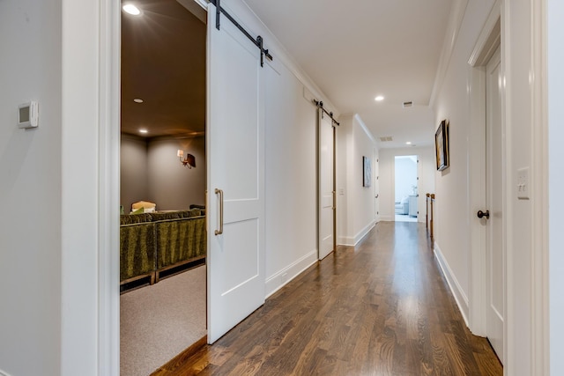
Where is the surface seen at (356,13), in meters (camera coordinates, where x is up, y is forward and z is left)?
(1.49, 2.39, -0.63)

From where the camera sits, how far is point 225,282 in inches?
80.0

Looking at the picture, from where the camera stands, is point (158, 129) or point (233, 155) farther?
point (158, 129)

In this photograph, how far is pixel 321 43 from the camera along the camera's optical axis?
114 inches

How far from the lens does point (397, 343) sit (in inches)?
73.5

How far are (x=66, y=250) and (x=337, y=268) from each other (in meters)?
3.20

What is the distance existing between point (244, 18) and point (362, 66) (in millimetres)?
1689

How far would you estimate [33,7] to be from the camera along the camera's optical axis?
4.28 feet

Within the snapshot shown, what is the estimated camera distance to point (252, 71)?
240cm

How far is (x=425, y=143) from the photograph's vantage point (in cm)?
895

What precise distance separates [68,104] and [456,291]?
10.3 ft

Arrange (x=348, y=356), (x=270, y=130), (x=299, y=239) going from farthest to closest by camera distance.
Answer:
1. (x=299, y=239)
2. (x=270, y=130)
3. (x=348, y=356)

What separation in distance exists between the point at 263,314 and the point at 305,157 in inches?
81.7

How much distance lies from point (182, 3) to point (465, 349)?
2.87 m

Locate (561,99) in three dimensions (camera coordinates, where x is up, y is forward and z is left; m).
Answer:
(0.28, 0.90, -0.89)

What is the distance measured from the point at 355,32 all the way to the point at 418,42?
720 mm

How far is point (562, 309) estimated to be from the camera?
897 mm

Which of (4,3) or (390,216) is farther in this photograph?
(390,216)

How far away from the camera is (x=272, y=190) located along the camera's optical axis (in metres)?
2.87

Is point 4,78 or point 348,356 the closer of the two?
point 4,78

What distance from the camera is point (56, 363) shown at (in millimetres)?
1172

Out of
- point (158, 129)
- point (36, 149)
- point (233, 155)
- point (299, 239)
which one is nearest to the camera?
point (36, 149)

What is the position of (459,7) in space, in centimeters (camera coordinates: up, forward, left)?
(142, 220, -139)
